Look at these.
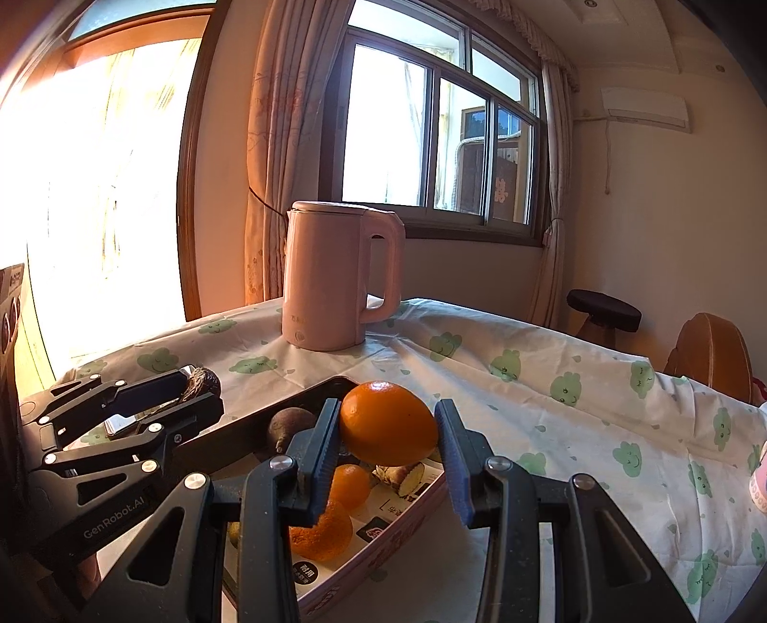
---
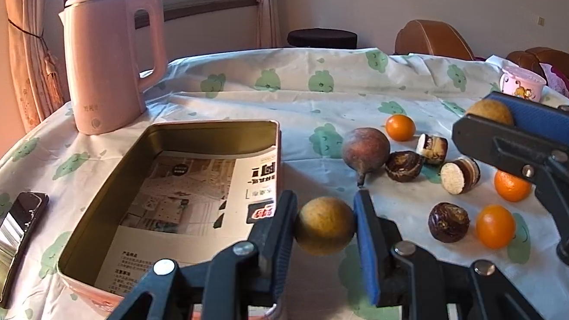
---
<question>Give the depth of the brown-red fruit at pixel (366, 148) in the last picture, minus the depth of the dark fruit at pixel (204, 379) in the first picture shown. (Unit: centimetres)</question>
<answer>9.5 centimetres</answer>
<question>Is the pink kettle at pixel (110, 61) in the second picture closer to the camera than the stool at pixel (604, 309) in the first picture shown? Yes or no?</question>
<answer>yes</answer>
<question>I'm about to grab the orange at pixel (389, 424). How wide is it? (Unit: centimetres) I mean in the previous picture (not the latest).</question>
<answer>3.6 centimetres</answer>
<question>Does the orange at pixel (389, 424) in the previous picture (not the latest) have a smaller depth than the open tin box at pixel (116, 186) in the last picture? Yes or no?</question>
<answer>yes</answer>
